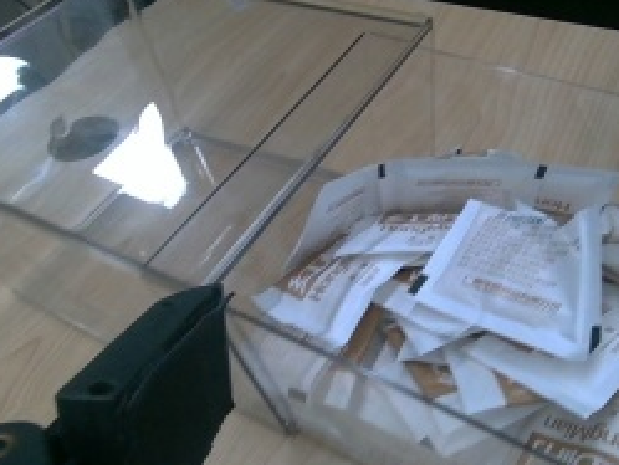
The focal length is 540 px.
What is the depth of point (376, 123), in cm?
21.3
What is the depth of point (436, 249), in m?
0.21
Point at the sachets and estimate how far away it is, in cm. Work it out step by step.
Position in the image: (505, 269)
Opposite edges: (497, 332), (540, 215)
Span in the image = √((540 - 497)² + (332 - 215)²) = 125 px
Actual span ≈ 4.5 cm
Distance from the camera = focal length × actual span / span in the image = 540 × 4.5 / 125 = 19.4 cm
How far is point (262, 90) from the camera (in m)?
0.31
